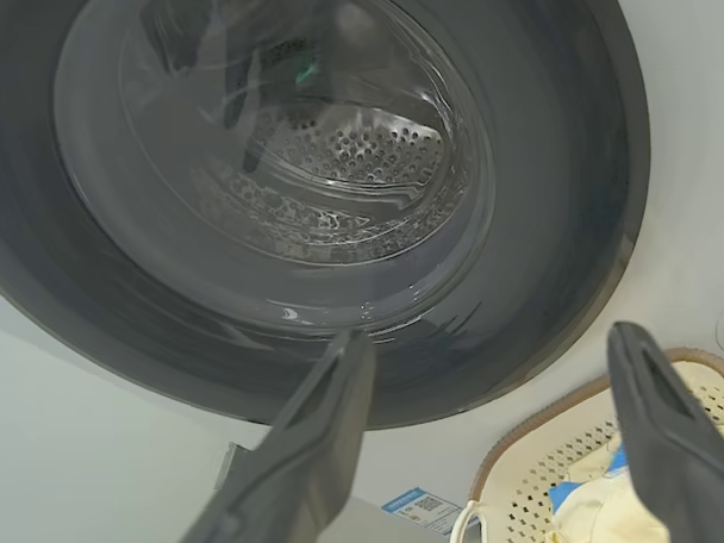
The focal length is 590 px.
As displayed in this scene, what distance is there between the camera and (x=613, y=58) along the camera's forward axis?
1.036 ft

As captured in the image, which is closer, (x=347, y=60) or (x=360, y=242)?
(x=347, y=60)

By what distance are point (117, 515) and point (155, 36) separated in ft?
3.561

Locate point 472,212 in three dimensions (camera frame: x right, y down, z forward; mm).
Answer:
(87, -48, 464)

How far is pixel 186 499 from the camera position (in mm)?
1345

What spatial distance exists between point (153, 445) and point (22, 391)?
10.63 inches

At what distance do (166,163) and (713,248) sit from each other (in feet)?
1.436

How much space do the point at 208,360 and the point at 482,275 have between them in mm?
255

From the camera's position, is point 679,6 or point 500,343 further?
point 500,343

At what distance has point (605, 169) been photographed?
359 millimetres

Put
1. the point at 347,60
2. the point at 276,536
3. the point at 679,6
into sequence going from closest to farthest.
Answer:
the point at 276,536 → the point at 679,6 → the point at 347,60

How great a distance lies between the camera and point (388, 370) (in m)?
0.527

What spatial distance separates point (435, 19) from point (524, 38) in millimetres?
55

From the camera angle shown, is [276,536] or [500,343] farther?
[500,343]

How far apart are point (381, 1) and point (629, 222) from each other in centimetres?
20.7

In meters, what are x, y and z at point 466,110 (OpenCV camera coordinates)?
(0.070, -0.109, 0.400)

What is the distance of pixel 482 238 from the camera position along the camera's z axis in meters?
0.452

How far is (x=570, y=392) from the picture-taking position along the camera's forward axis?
55.1 cm

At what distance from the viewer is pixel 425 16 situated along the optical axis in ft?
1.163

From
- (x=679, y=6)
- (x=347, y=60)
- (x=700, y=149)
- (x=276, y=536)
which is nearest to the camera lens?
(x=276, y=536)

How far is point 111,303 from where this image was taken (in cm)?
52.7

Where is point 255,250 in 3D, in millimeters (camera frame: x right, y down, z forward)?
(-90, -17, 551)

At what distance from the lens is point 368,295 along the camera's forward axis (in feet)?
1.806
